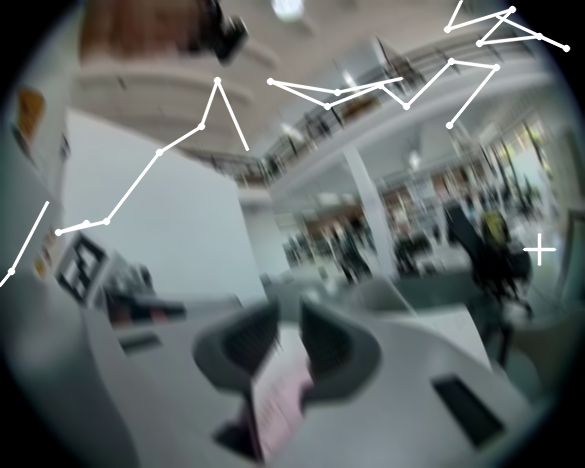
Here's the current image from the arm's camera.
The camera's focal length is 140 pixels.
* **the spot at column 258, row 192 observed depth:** 11.7 feet.
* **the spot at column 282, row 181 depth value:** 11.1 feet.
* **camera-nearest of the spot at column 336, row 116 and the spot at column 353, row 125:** The spot at column 353, row 125.
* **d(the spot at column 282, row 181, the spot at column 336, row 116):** 6.3 feet.
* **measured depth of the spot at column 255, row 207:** 14.9 feet.
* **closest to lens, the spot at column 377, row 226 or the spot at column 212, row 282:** The spot at column 212, row 282.
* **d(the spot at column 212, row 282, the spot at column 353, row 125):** 9.7 feet.
